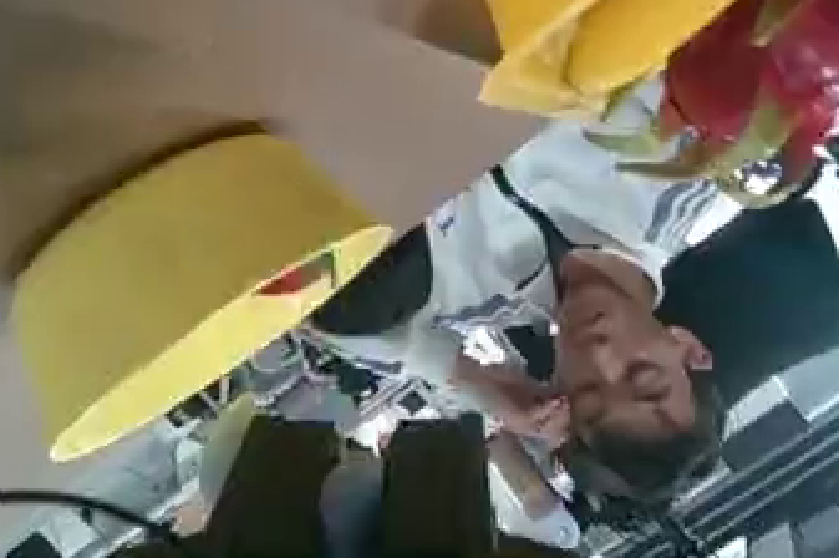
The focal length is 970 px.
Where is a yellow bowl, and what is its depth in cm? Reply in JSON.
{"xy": [135, 310], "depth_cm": 24.1}
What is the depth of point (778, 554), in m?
6.095
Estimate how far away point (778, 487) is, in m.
6.148
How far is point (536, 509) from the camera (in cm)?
223.2
